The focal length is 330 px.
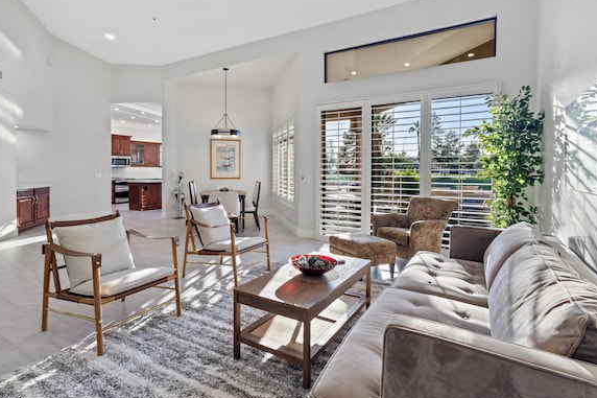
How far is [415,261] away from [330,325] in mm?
917

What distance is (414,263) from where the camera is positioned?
8.99 feet

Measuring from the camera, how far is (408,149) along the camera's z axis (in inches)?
192

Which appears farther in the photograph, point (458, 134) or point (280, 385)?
point (458, 134)

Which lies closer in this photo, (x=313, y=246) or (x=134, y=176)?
(x=313, y=246)

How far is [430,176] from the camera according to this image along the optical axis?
4.74 m

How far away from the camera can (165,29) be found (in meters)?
6.17

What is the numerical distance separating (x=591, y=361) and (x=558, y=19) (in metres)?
3.43

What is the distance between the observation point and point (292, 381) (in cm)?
188

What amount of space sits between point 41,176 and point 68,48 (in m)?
2.86

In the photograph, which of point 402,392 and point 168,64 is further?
point 168,64

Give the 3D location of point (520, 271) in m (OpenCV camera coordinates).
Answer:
(1.01, 0.33, 1.56)

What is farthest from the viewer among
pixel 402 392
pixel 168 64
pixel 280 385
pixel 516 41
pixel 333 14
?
pixel 168 64

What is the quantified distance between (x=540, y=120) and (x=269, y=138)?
20.8 ft

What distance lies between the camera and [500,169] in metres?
3.84

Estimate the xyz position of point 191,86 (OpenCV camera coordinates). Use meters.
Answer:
(-2.72, -2.85, 8.39)

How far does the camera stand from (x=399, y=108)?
4.99 meters

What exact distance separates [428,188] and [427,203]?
2.13ft

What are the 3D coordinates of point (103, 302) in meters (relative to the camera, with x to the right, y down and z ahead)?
(-1.28, 0.68, 2.14)

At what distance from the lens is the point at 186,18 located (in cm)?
572

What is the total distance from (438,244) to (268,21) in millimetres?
4523

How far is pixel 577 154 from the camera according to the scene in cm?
260

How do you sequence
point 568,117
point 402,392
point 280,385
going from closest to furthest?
1. point 402,392
2. point 280,385
3. point 568,117
